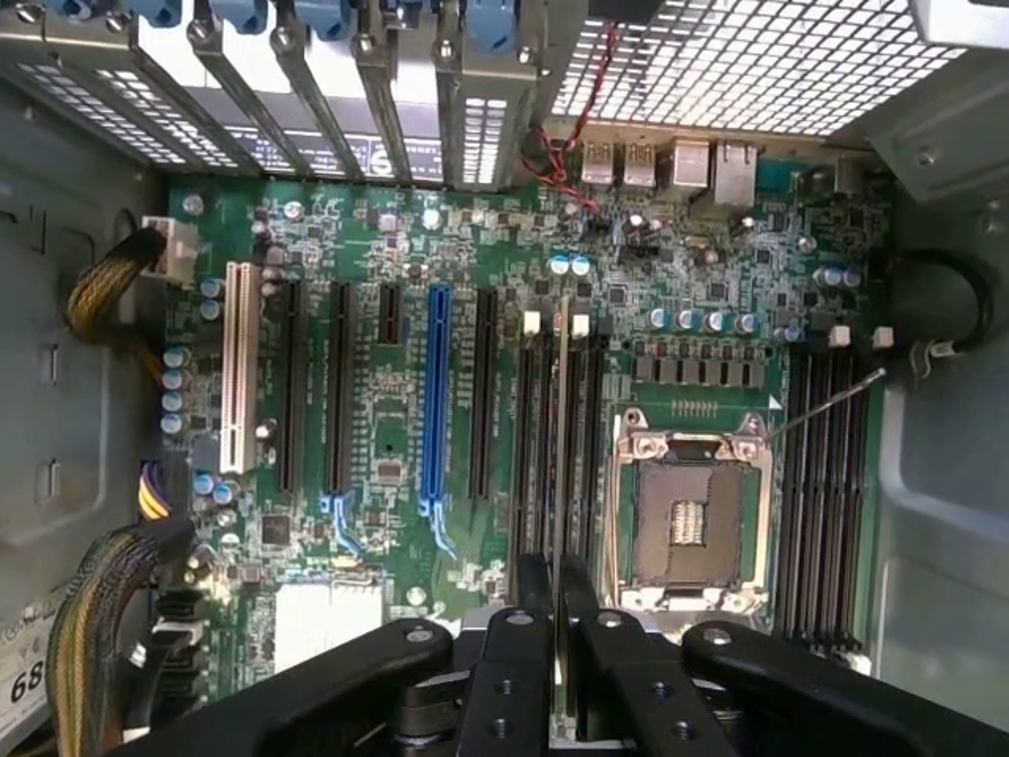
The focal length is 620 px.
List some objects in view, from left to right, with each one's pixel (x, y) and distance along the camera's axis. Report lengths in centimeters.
1. black cable bundle: [82, 667], 18.3 cm
2. green motherboard: [451, 388], 27.0 cm
3. red wire: [554, 177], 26.2 cm
4. black cable bundle: [970, 272], 23.7 cm

